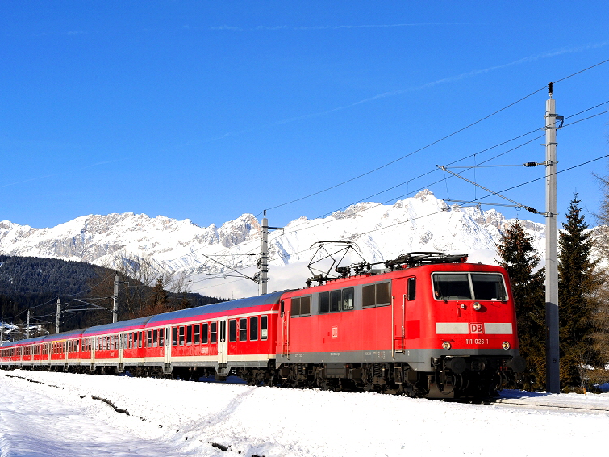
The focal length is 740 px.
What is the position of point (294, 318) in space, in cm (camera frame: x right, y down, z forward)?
(-36, 332, 2726)

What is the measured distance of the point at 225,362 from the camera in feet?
108

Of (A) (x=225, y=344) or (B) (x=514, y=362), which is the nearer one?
(B) (x=514, y=362)

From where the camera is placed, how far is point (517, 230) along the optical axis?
48.1 metres

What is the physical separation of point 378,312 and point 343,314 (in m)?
2.35

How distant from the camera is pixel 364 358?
22.2 meters

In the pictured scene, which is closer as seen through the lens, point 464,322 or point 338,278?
point 464,322

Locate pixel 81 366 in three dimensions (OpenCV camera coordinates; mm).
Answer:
(-17711, 10967, 58329)

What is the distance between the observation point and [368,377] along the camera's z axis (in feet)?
73.9

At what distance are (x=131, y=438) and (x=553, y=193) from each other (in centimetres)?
1513

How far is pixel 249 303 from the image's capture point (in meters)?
31.7

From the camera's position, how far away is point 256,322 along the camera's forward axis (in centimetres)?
3029

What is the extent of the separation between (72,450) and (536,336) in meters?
31.6

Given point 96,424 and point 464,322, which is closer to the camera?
point 464,322

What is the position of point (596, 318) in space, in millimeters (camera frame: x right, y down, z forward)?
(15846, 4883, 40372)

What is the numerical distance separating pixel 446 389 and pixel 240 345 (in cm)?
1394

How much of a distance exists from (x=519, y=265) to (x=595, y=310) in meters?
5.65

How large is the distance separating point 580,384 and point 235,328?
80.4 feet

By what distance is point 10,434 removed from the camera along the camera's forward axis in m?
20.0

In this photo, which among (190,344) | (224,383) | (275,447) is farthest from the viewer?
(190,344)

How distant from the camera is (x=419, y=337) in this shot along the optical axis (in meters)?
19.4

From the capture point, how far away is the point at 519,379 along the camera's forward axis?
19589mm

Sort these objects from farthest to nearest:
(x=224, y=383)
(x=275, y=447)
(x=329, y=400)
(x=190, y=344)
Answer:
1. (x=190, y=344)
2. (x=224, y=383)
3. (x=329, y=400)
4. (x=275, y=447)
